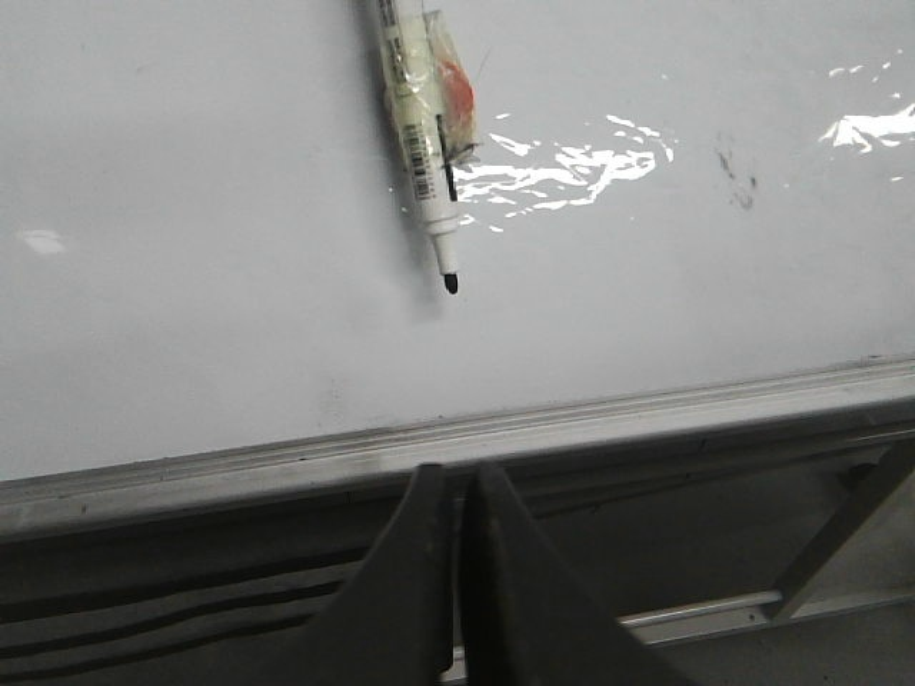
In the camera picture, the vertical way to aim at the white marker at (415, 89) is up.
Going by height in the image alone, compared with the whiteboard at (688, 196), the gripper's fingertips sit lower.
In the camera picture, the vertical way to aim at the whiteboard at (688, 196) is up.
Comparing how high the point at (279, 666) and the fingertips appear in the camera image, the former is lower.
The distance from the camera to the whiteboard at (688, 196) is 260 mm.
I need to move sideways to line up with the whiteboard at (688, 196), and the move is 87 mm to the right.
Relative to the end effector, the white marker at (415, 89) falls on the left.
